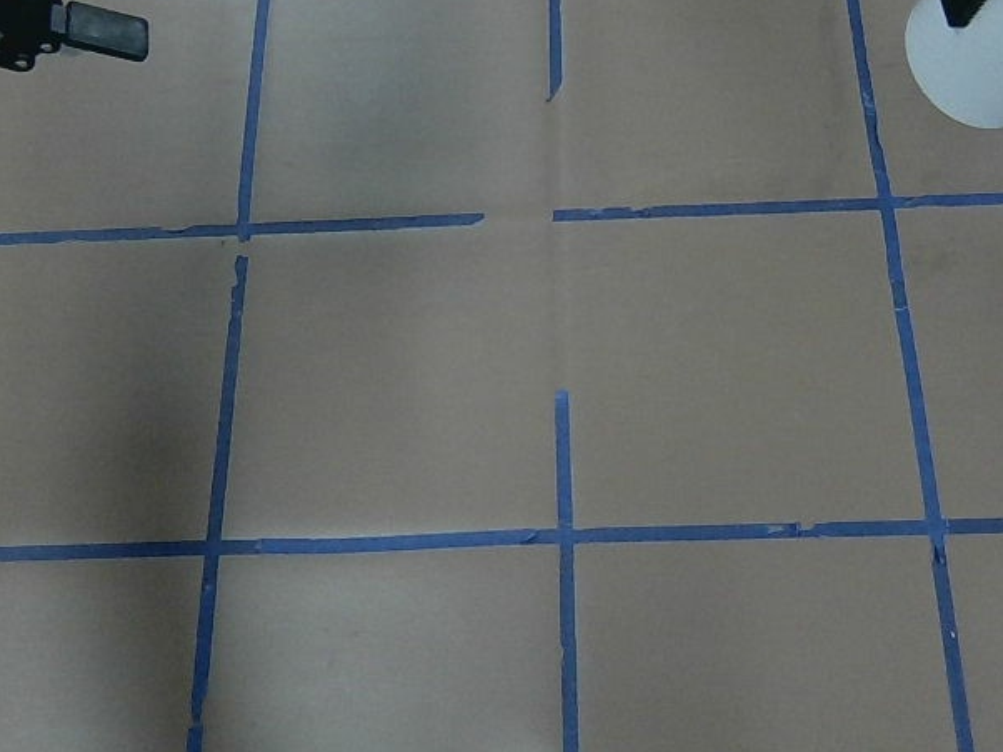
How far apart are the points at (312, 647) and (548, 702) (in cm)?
16.0
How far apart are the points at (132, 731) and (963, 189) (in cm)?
69.0
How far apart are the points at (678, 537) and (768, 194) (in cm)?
26.6
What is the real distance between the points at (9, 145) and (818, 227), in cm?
64.4
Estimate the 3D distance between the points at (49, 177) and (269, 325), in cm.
22.7
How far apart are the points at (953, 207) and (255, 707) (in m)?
0.60
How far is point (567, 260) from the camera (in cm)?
86.6
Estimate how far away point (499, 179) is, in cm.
90.0
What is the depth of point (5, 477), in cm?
82.6
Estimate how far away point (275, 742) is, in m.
0.74
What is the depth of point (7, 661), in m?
0.77
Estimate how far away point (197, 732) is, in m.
0.74
